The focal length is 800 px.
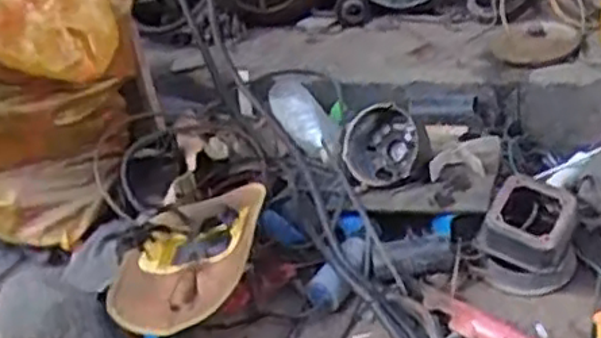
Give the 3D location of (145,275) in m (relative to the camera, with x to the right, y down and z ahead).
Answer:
(-0.206, 0.142, 1.097)

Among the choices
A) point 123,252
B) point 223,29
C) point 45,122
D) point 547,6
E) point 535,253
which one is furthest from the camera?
point 223,29

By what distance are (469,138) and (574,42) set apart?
258 millimetres

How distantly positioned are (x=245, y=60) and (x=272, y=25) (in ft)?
0.64

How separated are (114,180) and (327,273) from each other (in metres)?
0.45

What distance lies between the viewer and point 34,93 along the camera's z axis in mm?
1238

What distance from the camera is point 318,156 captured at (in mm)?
1286

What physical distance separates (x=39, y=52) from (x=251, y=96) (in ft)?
1.19

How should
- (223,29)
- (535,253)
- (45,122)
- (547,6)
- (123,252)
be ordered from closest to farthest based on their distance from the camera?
(535,253) < (123,252) < (45,122) < (547,6) < (223,29)

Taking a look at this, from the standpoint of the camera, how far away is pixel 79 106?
1277mm

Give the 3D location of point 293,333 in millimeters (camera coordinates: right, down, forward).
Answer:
(-8, 215, 1054)

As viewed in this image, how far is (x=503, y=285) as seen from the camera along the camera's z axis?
1053 mm

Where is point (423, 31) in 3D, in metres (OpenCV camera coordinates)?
(0.229, -0.256, 1.465)

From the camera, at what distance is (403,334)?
1.02 meters

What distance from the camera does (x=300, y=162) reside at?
128.5cm

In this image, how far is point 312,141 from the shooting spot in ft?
4.29

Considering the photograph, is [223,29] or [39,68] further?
[223,29]

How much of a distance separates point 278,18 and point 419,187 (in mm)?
587

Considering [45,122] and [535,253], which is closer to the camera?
[535,253]

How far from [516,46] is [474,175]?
277mm

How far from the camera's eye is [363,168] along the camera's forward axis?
1.20 meters

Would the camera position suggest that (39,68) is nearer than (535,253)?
No

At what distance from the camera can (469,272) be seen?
42.55 inches
